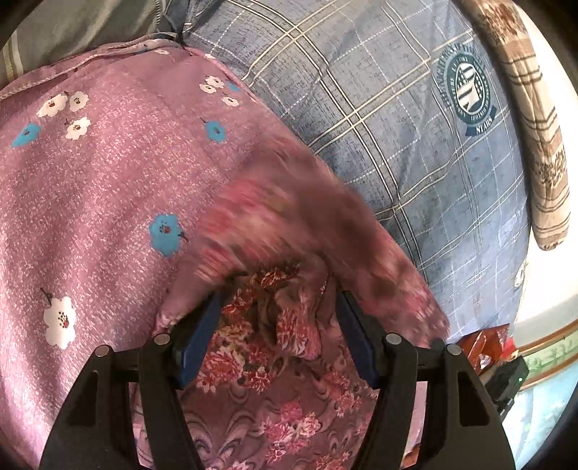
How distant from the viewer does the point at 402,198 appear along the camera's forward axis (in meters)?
0.313

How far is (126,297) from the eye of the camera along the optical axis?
0.306 feet

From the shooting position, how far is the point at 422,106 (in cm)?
23.3

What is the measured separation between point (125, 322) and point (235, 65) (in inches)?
13.25

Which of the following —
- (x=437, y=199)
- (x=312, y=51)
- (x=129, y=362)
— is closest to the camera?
(x=129, y=362)

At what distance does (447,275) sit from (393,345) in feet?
1.441

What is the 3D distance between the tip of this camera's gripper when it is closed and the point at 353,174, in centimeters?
24.9

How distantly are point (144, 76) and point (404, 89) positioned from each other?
32.8cm

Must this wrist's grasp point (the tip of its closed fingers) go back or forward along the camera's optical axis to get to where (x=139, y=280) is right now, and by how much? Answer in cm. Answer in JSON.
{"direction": "back", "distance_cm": 2.9}

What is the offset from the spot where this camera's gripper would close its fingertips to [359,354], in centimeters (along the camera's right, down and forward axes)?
(3.2, 1.2, -5.4)

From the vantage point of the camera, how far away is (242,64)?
245mm

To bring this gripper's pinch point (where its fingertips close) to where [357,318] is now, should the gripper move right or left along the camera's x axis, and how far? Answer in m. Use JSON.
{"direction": "right", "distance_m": 0.034}

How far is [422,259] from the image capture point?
1.186 ft

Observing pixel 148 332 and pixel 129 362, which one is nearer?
pixel 129 362

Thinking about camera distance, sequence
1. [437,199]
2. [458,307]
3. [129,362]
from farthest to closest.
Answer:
[458,307]
[437,199]
[129,362]

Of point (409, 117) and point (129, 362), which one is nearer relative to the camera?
point (129, 362)

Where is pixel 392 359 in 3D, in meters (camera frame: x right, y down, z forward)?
(0.039, 0.042, 0.061)

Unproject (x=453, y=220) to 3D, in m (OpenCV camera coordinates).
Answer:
(0.314, -0.033, 0.311)

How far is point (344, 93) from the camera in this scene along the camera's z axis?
25.1 centimetres

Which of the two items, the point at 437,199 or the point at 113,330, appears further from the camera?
the point at 437,199

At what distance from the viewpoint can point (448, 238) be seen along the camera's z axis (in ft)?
1.080

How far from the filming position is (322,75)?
0.792 ft

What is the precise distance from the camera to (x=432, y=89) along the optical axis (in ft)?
0.707

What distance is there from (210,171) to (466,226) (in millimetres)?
438

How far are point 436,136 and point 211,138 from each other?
0.320 metres

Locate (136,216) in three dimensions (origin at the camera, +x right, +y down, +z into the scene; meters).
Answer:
(-0.086, -0.013, 0.112)
